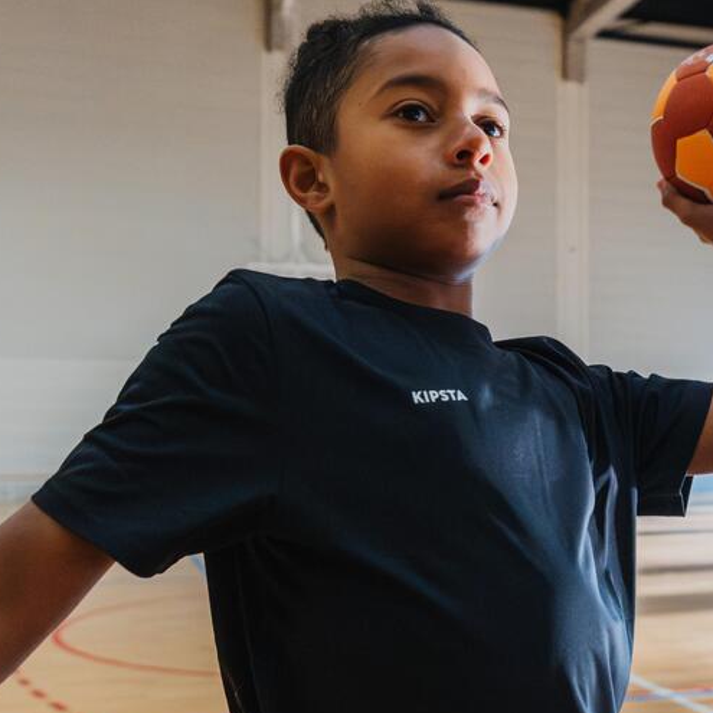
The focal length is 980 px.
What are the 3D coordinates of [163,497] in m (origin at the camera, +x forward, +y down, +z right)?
(0.68, 0.10, -0.14)

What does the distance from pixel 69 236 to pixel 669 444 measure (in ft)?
44.4

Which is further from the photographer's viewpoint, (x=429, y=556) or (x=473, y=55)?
(x=473, y=55)

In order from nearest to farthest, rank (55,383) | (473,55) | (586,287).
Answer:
(473,55)
(55,383)
(586,287)

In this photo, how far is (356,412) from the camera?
762 millimetres

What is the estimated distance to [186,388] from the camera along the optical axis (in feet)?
2.32

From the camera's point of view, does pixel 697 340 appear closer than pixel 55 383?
No

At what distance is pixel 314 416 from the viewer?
742 mm

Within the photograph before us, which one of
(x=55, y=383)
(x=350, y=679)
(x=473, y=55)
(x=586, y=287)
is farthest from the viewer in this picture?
(x=586, y=287)

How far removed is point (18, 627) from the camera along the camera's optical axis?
2.12ft

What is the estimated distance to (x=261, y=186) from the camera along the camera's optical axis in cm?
1470

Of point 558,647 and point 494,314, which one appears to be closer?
point 558,647

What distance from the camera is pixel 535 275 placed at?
15875 millimetres

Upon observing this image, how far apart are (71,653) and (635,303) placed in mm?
13058

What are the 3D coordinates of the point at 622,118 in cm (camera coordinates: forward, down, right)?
(1673, -381, 426)

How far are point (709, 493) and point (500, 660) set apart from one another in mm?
17247

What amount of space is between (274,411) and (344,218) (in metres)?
0.29

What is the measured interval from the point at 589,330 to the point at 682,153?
49.7 ft

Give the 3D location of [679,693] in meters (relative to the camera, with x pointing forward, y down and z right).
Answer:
(4.60, 1.55, 1.47)

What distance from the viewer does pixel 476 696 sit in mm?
742

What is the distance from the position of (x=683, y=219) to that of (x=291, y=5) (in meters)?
14.2

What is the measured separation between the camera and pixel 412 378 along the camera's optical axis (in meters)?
0.82

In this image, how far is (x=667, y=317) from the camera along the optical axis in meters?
16.6
